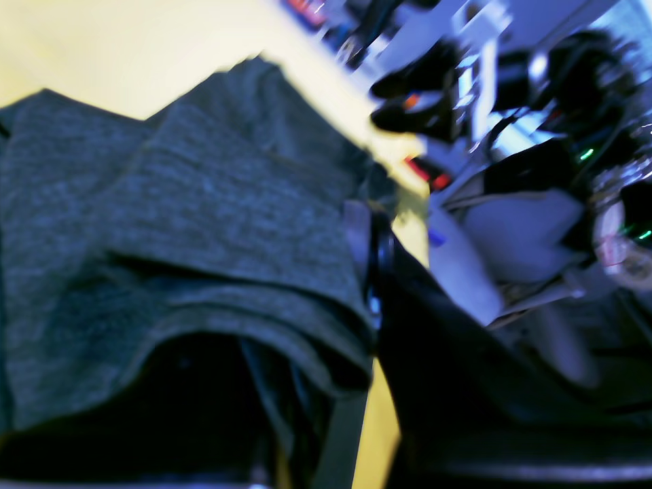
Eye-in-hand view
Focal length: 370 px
Euclidean point (566, 278)–point (579, 281) (m) ... 0.04
Euclidean point (506, 262)–point (562, 242) (m) ... 0.23
Euclidean point (598, 71)–point (375, 153) (m) ... 0.27
depth to point (566, 278) (m) ... 1.45
estimated depth of point (506, 262) (m) ... 1.61
point (598, 71) depth estimate (m) ... 0.35
estimated depth of point (562, 242) (m) ... 1.47
distance camera to point (94, 29) (m) ... 0.26
